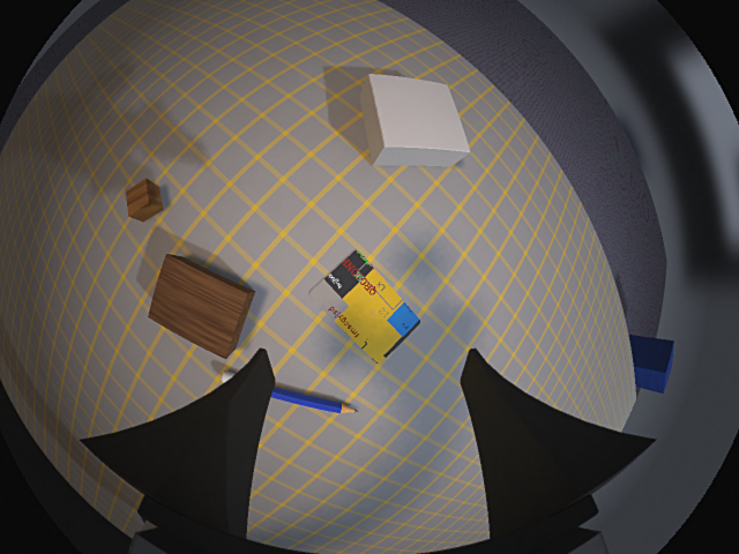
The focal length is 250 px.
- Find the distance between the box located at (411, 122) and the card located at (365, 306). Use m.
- 0.159m.
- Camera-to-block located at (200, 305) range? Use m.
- 0.147m.
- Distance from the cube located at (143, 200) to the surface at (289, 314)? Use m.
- 0.159m.
